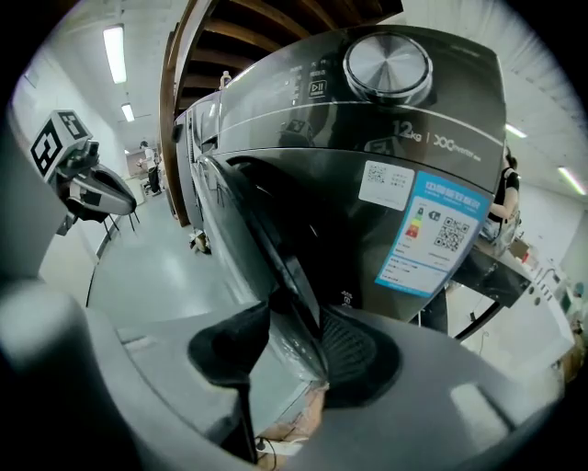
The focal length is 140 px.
1. If I'm looking through this camera, how far away is pixel (394,226), in centimetres? Reply in plain English.
Its depth is about 10.3 centimeters.
2. distance camera pixel (322,140)
Use centimetres. Reply in plain English.
I'd estimate 11.0 centimeters.
3. Need depth of pixel (194,259) from the camera. Use centimetres. Reply in plain English.
The depth is 97.8 centimeters.
